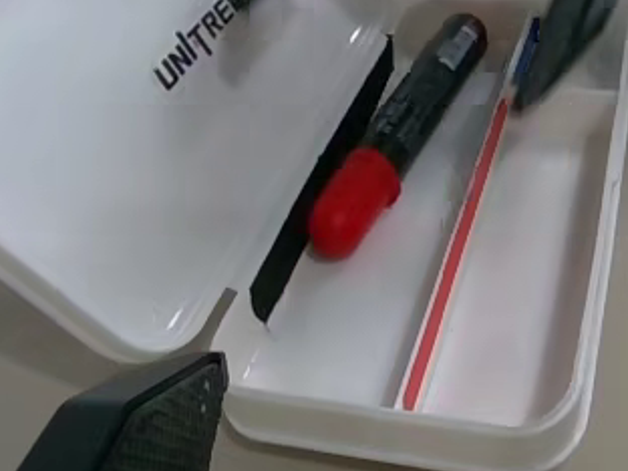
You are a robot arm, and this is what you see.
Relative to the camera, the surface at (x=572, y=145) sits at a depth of 0.248 metres.
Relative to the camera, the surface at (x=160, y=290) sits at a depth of 0.193 metres.
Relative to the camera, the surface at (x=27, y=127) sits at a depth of 0.191 metres.
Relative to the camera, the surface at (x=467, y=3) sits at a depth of 0.332 metres.
